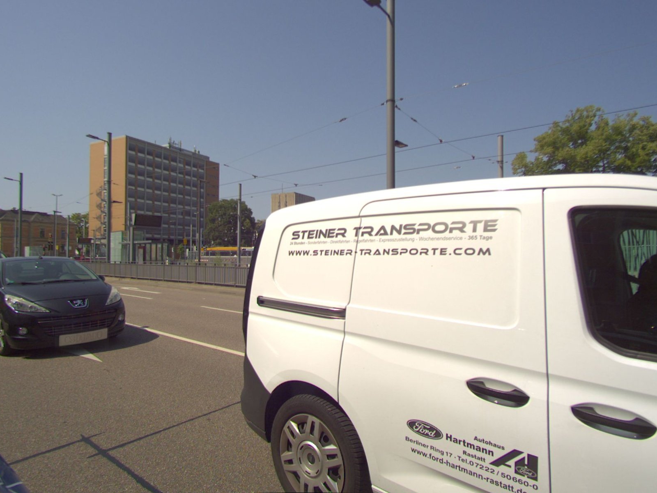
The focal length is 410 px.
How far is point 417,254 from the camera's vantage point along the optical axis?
1.99 metres

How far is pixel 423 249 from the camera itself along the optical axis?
6.19 feet

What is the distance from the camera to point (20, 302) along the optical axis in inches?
221

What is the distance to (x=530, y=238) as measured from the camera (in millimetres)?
1616

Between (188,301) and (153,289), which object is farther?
(153,289)

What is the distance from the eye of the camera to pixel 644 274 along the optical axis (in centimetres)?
165

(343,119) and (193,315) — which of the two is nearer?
(343,119)

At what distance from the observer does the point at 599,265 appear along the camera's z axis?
1530mm

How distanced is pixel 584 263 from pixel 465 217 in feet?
1.58

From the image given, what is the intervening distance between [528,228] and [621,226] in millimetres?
290

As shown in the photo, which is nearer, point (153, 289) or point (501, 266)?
point (501, 266)

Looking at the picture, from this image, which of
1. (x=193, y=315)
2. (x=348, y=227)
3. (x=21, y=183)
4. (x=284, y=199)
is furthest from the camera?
(x=21, y=183)

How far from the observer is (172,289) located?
18.1 metres

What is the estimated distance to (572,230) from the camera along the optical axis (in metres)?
1.60

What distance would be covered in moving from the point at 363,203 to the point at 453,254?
25.4 inches

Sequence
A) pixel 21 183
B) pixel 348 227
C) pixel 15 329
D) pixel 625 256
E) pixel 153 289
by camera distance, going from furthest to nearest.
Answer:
pixel 21 183, pixel 153 289, pixel 15 329, pixel 348 227, pixel 625 256

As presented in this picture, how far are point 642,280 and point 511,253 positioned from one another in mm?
414

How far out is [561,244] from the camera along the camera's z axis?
5.35 ft

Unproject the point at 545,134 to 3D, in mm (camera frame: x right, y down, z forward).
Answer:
(854, -427, 1662)

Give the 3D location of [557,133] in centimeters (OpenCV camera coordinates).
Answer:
(89, -43, 164)

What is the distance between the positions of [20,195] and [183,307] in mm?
36367

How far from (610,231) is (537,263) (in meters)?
0.26

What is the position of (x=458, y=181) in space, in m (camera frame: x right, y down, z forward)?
(0.60, -0.29, 1.92)
